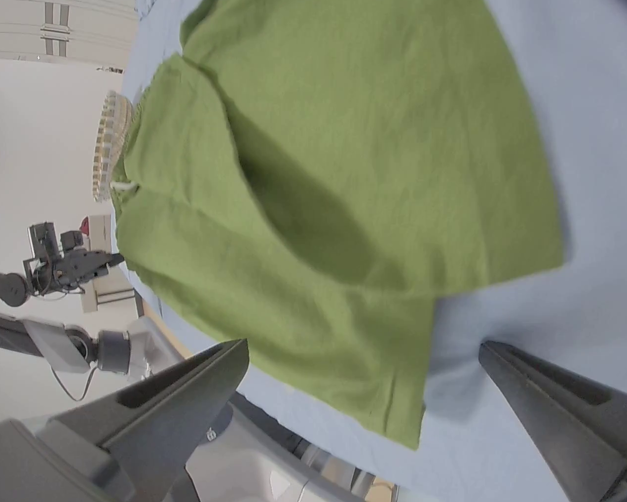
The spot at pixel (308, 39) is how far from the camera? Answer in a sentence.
In this image, the depth of the spot at pixel (308, 39) is roughly 10.4 cm.
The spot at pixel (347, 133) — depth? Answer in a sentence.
The spot at pixel (347, 133) has a depth from the camera of 9.8 cm.
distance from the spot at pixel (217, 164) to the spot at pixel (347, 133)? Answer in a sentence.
The Euclidean distance from the spot at pixel (217, 164) to the spot at pixel (347, 133) measures 9.7 cm.
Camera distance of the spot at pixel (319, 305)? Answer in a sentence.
Seen from the camera, the spot at pixel (319, 305) lies at a depth of 12.6 cm.
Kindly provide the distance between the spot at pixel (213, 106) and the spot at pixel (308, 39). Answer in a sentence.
The segment joining the spot at pixel (213, 106) and the spot at pixel (308, 39) has a length of 8.4 cm.
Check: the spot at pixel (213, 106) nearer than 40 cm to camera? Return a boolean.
True
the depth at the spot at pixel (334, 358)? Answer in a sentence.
The estimated depth of the spot at pixel (334, 358) from the camera is 12.7 cm.
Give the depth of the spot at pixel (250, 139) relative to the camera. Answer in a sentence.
The depth of the spot at pixel (250, 139) is 13.9 cm.
